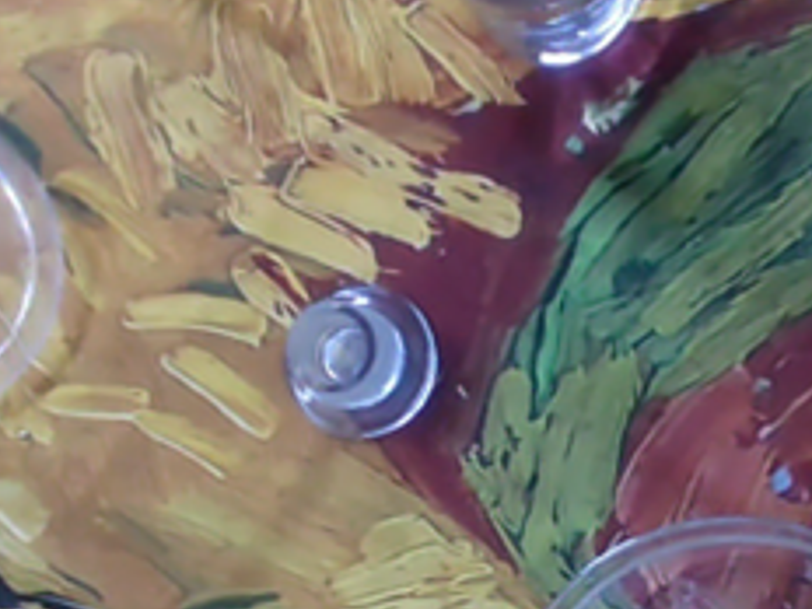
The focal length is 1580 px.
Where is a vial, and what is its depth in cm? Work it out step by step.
Pixel: (362, 341)
Edges: (288, 362), (435, 362)
Size in pixels = 435 − 288 = 147 px
Physical size ≈ 3.6 cm
Depth = focal length × physical size ÷ size in pixels = 1580 × 3.6 ÷ 147 = 38.7 cm
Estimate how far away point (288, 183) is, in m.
0.394
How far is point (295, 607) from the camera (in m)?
0.394
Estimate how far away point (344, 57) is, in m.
0.392
